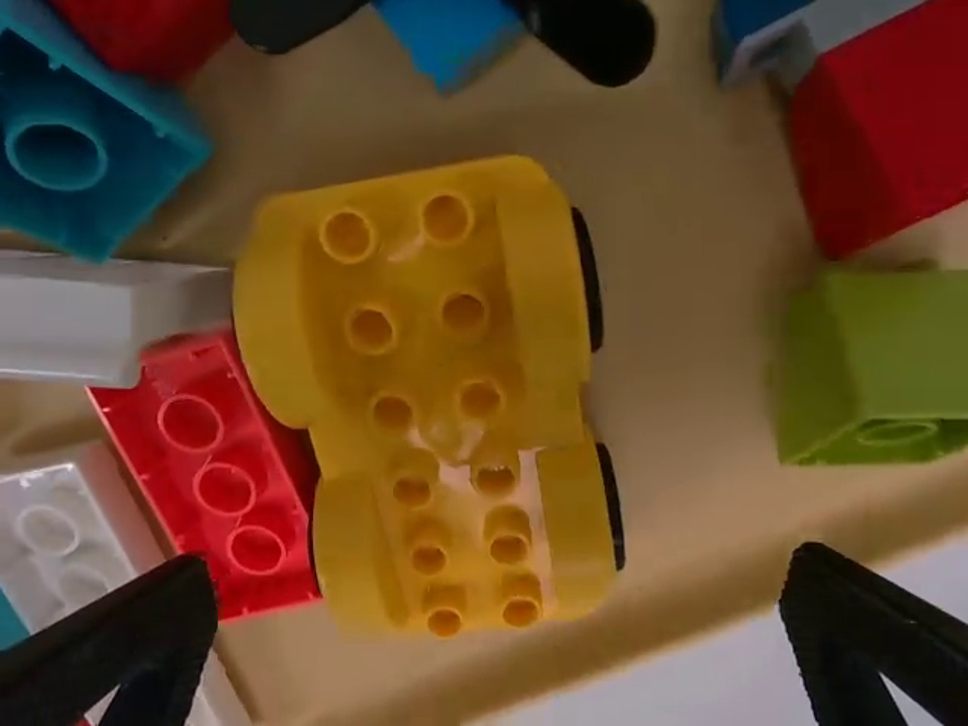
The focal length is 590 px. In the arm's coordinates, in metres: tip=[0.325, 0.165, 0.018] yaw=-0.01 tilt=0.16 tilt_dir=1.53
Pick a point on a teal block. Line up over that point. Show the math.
Teal block: pixel (68, 144)
Spot straight below the gripper: (499, 517)
Gap right in the picture ≈ -0.072 m
Gap up in the picture ≈ 0.068 m
Picture right, in the arm's axes = (cos(yaw), sin(yaw)) = (cos(-0.01), sin(-0.01)) = (1.000, -0.010)
Picture up, in the arm's axes = (-sin(yaw), cos(yaw)) = (0.010, 1.000)
Move = gap right × picture right + gap up × picture up = -0.072 × (1.000, -0.010) + 0.068 × (0.010, 1.000) = (-0.071, 0.069) m
Target = tip + move = (0.325, 0.165) + (-0.071, 0.069) = (0.254, 0.234) m
Length of the move = √((-0.071)² + 0.069²) = 0.099 m
Lined up before the move (within 0.02 m)? 0.099 ≥ 0.02, so no
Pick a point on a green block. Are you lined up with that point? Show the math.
Green block: pixel (878, 365)
Spot straight below the gripper: (499, 517)
Gap right in the picture ≈ 0.068 m
Gap up in the picture ≈ 0.031 m
Picture right, in the arm's axes = (cos(yaw), sin(yaw)) = (cos(-0.01), sin(-0.01)) = (1.000, -0.010)
Picture up, in the arm's axes = (-sin(yaw), cos(yaw)) = (0.010, 1.000)
Move = gap right × picture right + gap up × picture up = 0.068 × (1.000, -0.010) + 0.031 × (0.010, 1.000) = (0.068, 0.030) m
Target = tip + move = (0.325, 0.165) + (0.068, 0.030) = (0.393, 0.195) m
Length of the move = √(0.068² + 0.030²) = 0.074 m
Lined up (within 0.02 m)? 0.074 ≥ 0.02, so no
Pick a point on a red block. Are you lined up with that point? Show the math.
Red block: pixel (220, 471)
Spot straight below the gripper: (499, 517)
Gap right in the picture ≈ -0.059 m
Gap up in the picture ≈ 0.003 m
Picture right, in the arm's axes = (cos(yaw), sin(yaw)) = (cos(-0.01), sin(-0.01)) = (1.000, -0.010)
Picture up, in the arm's axes = (-sin(yaw), cos(yaw)) = (0.010, 1.000)
Move = gap right × picture right + gap up × picture up = -0.059 × (1.000, -0.010) + 0.003 × (0.010, 1.000) = (-0.059, 0.004) m
Target = tip + move = (0.325, 0.165) + (-0.059, 0.004) = (0.266, 0.169) m
Length of the move = √((-0.059)² + 0.004²) = 0.059 m
Lined up (within 0.02 m)? 0.059 ≥ 0.02, so no
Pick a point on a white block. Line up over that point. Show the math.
White block: pixel (68, 522)
Spot straight below the gripper: (499, 517)
Gap right in the picture ≈ -0.093 m
Gap up in the picture ≈ -0.008 m
Picture right, in the arm's axes = (cos(yaw), sin(yaw)) = (cos(-0.01), sin(-0.01)) = (1.000, -0.010)
Picture up, in the arm's axes = (-sin(yaw), cos(yaw)) = (0.010, 1.000)
Move = gap right × picture right + gap up × picture up = -0.093 × (1.000, -0.010) + (-0.008) × (0.010, 1.000) = (-0.093, -0.007) m
Target = tip + move = (0.325, 0.165) + (-0.093, -0.007) = (0.232, 0.158) m
Length of the move = √((-0.093)² + (-0.007)²) = 0.093 m
Lined up before the move (within 0.02 m)? 0.093 ≥ 0.02, so no
